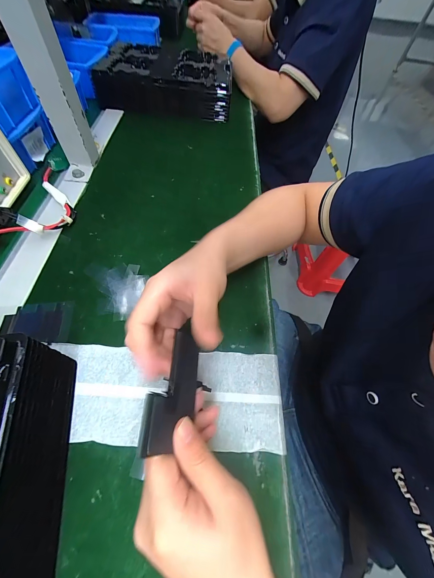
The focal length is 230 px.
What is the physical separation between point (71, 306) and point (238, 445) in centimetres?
23.9

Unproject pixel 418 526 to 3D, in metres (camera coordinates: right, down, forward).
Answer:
(0.151, 0.178, 0.172)

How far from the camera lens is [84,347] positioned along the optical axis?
0.822ft

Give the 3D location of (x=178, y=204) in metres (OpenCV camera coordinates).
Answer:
(-0.063, -0.140, 0.378)

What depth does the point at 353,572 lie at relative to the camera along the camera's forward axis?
0.332 m

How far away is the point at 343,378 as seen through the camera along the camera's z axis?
0.874 ft

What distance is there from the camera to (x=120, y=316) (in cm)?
27.3

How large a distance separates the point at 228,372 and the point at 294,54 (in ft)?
2.245

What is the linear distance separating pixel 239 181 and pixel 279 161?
418 mm

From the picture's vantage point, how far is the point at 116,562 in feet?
0.571

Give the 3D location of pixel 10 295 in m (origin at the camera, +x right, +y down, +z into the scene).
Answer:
(-0.246, 0.008, 0.272)

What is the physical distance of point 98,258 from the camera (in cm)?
30.9

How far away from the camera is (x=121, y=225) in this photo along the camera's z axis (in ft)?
1.121

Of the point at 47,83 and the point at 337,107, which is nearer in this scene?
the point at 47,83

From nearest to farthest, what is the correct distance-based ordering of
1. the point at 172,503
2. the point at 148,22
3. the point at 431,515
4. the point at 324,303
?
the point at 172,503 → the point at 431,515 → the point at 148,22 → the point at 324,303

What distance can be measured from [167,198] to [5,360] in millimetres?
305

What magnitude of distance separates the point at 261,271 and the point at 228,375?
0.491ft

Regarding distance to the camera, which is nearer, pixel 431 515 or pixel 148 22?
pixel 431 515

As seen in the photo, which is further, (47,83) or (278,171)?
(278,171)

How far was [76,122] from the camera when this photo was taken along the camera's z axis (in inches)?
13.30

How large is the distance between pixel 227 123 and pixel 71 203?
0.384 m

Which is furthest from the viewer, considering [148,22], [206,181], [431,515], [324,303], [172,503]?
[324,303]

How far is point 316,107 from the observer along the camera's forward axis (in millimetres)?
602
